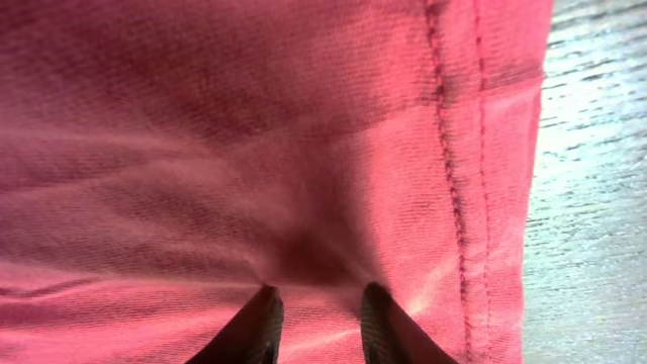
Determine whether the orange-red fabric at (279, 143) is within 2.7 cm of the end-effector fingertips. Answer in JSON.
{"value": false}
